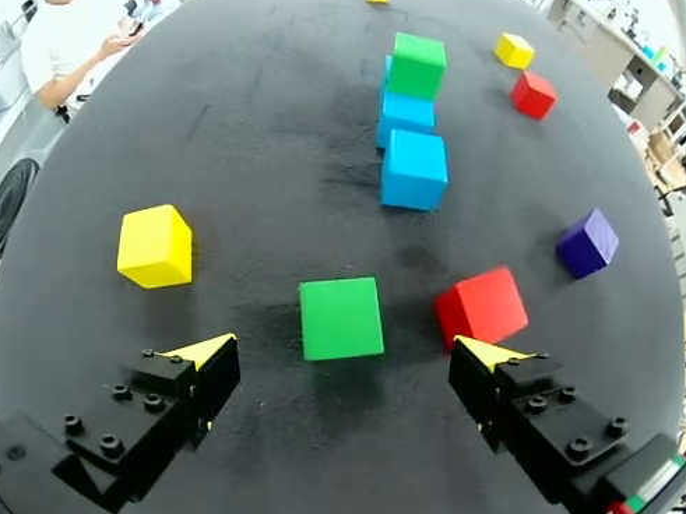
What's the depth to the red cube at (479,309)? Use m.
0.112 m
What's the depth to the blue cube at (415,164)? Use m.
0.142 m
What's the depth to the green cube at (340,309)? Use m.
0.111 m
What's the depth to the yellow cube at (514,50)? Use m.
0.234 m
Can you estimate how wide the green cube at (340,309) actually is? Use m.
0.030 m
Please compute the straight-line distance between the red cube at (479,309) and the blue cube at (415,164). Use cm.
7.6 cm
